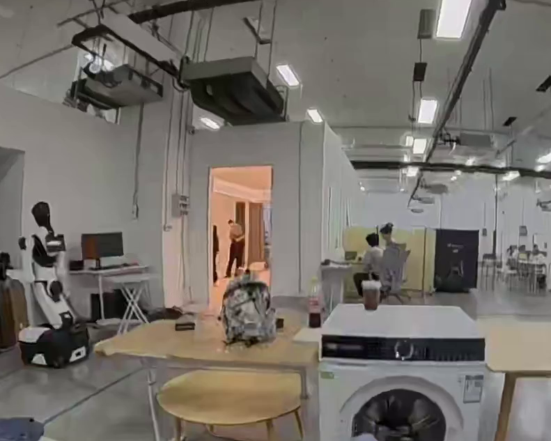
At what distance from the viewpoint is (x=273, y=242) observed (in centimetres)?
666.5

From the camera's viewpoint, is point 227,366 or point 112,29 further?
point 112,29

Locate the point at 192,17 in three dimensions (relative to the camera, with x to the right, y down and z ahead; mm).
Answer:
(-1504, -3400, 6168)

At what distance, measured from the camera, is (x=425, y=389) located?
3.978 ft

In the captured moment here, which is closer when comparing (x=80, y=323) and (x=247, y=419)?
(x=247, y=419)

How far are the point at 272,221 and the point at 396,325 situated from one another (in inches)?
209.68

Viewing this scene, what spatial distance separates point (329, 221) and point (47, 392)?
5.203 meters

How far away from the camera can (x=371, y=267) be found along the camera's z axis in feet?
19.658

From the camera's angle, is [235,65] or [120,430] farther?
[235,65]

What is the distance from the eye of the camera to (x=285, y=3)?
6.636m

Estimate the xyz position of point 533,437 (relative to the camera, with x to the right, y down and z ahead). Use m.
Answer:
(1.590, 1.341, 1.842)

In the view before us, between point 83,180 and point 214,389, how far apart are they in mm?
4882

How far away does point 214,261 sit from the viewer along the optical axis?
7263 mm

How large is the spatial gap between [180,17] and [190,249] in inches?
157.16

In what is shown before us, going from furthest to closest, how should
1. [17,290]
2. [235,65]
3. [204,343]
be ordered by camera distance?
[235,65], [17,290], [204,343]

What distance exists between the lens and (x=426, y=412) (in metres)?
1.251

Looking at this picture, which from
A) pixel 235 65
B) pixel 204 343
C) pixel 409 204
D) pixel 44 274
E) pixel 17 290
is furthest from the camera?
pixel 409 204

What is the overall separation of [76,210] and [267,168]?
3.166 metres

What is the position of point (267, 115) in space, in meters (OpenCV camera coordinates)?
(-0.183, -1.766, 6.622)

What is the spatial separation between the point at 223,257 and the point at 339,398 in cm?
609.2

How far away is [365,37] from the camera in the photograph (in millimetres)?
7525

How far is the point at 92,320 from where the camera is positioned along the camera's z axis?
17.889ft

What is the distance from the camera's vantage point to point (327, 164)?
272.83 inches
